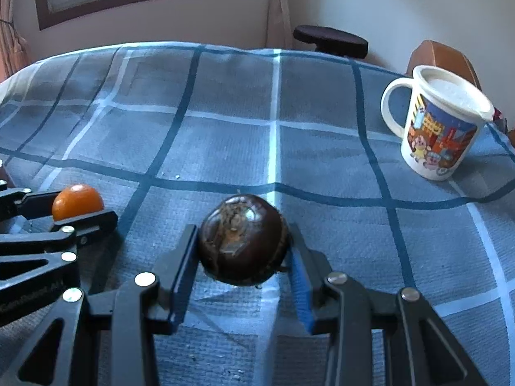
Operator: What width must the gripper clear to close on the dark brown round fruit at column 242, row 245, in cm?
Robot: Roughly 4.0 centimetres
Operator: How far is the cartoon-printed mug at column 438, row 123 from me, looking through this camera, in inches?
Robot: Roughly 6.8 inches
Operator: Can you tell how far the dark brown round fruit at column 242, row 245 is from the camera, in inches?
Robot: Roughly 3.8 inches
